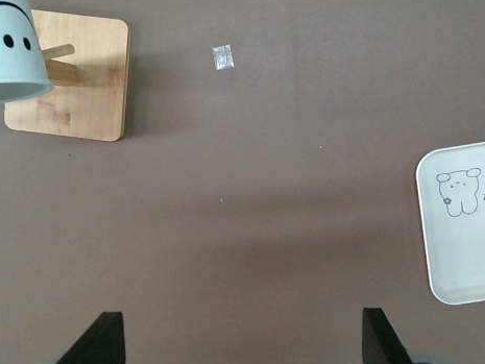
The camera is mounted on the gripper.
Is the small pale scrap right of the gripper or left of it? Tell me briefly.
Left!
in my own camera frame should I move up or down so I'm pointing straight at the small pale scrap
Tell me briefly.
Move up in the image.
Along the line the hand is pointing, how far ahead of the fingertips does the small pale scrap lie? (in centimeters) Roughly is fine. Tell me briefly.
Approximately 38 centimetres.
